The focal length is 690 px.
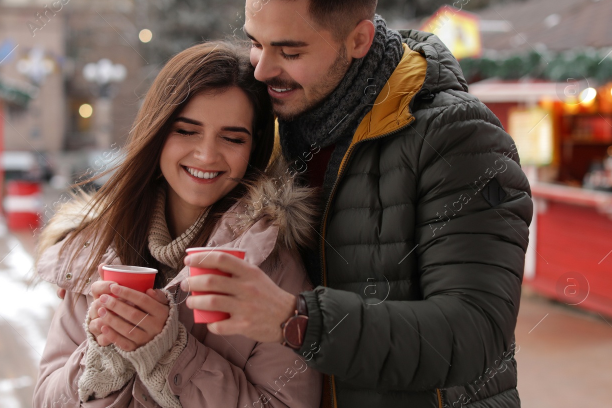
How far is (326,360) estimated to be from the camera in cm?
149

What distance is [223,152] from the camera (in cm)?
203

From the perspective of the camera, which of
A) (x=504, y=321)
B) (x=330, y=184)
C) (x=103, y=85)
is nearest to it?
(x=504, y=321)

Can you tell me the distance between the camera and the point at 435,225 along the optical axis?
5.69 ft

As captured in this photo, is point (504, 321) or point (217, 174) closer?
point (504, 321)

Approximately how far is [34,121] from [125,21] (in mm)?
13428

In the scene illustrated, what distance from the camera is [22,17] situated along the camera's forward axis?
33710 millimetres

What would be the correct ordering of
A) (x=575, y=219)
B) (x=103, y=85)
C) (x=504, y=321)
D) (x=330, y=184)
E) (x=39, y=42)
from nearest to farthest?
1. (x=504, y=321)
2. (x=330, y=184)
3. (x=575, y=219)
4. (x=103, y=85)
5. (x=39, y=42)

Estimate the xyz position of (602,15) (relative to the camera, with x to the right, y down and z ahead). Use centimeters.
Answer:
(337, -214, 794)

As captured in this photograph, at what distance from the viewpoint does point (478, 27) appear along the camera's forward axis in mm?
9598

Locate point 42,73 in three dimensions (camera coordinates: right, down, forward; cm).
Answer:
(-816, -404, 2089)

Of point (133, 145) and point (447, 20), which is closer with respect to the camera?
point (133, 145)

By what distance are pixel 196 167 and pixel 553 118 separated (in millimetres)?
8414

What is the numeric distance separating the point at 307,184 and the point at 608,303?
22.1 ft

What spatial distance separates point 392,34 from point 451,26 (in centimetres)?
793

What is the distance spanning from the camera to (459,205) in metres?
1.72

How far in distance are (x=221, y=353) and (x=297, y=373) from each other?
23 centimetres

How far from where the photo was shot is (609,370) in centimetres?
611

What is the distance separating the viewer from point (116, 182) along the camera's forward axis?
7.12 feet

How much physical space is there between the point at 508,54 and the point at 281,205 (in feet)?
23.6

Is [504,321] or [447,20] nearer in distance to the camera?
[504,321]

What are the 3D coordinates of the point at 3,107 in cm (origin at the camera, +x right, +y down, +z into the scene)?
(-633, -202, 1407)

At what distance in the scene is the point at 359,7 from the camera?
2025 mm
